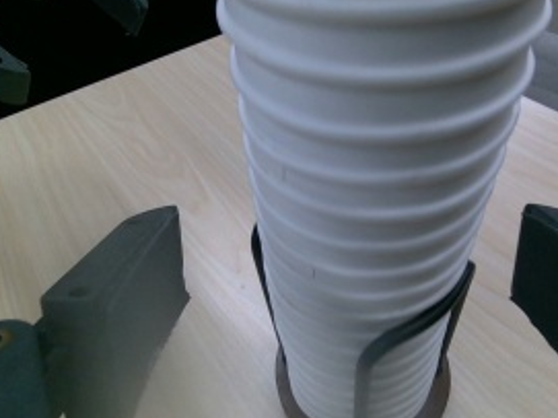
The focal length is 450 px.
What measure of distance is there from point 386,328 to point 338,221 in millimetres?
64

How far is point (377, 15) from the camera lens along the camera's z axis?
87 millimetres

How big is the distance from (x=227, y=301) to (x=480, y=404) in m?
0.180

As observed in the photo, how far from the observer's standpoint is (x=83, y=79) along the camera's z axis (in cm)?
72.5

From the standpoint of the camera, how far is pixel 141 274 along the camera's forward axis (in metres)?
0.079

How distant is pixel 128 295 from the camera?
0.074 m

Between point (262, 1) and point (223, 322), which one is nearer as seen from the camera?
point (262, 1)

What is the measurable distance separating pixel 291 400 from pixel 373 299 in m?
0.136

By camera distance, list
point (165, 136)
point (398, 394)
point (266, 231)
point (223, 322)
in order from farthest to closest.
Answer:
point (165, 136), point (223, 322), point (398, 394), point (266, 231)

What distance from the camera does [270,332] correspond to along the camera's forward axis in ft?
1.015

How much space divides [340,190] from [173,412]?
0.219 metres

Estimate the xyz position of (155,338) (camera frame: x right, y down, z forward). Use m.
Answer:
(-0.023, 0.024, 0.085)

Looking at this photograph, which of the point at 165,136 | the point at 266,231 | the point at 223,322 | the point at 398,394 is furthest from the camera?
the point at 165,136

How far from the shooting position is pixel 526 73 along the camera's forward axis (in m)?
0.111

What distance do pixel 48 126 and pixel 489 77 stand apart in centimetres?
52.8

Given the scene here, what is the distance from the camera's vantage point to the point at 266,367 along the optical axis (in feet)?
0.963

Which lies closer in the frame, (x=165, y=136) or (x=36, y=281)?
(x=36, y=281)

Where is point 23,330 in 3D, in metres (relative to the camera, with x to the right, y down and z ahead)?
(-0.036, 0.017, 0.065)

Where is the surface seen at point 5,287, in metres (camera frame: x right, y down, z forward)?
(-0.217, 0.062, 0.369)

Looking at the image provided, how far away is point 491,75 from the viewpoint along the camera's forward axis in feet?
0.331

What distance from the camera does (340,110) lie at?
0.346 ft

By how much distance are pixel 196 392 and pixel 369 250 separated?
7.77 inches

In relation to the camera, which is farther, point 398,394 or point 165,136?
point 165,136
